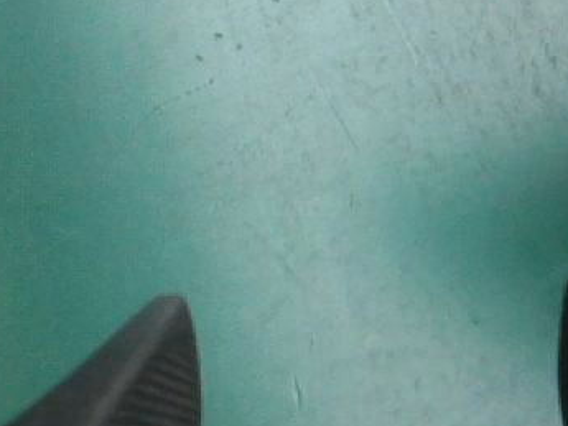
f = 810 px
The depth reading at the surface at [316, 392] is 27.2 cm.
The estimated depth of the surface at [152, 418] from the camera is 10.2 cm.
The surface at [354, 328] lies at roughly 28.0 cm from the camera.
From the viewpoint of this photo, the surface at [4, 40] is 34.2 cm away.
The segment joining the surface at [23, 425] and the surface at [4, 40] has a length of 28.4 cm.
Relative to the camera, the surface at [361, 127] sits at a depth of 31.3 cm.
